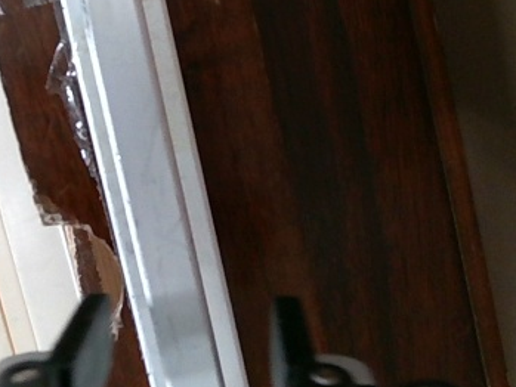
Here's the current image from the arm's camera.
the long white handle at (135, 175) distance to camera (centimetres):
14.5
the long white handle at (135, 175) in-plane end effector correction (centimetres; positive means right and up):
[-1.0, +3.9]
